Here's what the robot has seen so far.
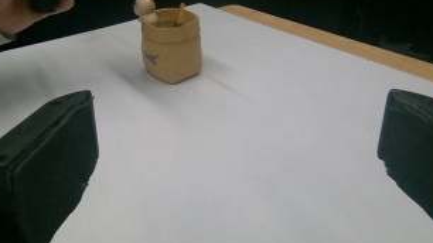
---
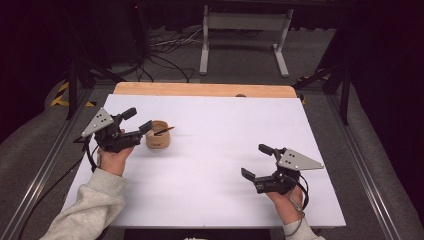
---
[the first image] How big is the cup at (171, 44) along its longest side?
approx. 0.104 m

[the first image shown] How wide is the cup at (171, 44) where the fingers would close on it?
approx. 0.072 m

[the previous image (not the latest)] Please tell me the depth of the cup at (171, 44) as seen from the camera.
approx. 0.371 m

